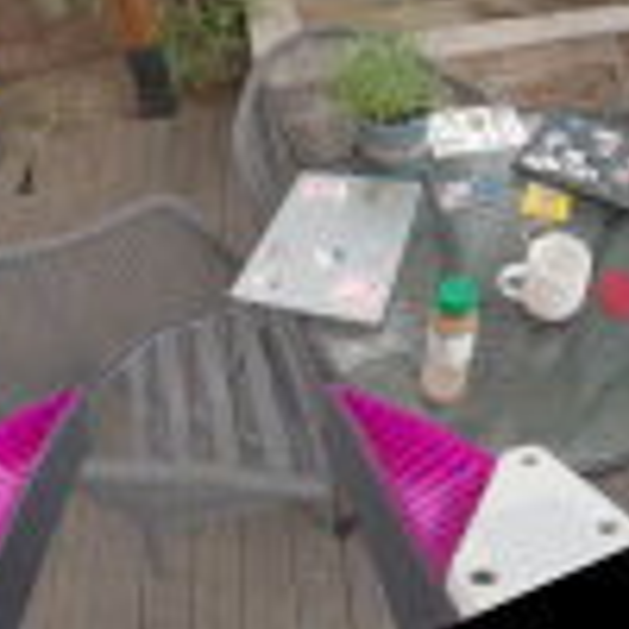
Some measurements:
which one closer to camera, the grey metal chair @ (128,330) or the point @ (606,160)?
Answer:
The point @ (606,160)
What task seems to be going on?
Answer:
The gripper seems to be approaching the outdoor table, perhaps to pick up or move something on it.
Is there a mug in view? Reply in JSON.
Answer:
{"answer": true}
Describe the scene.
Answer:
A dark outdoor table stands on a wooden deck with grey chairs around it. On it are a potted plant, a silver sticker-covered laptop-like panel, a dark stickered one, a white mug and a bottle. Pink and grey gripper fingers reach in from the bottom of the view.
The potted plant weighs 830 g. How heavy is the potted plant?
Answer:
830 g
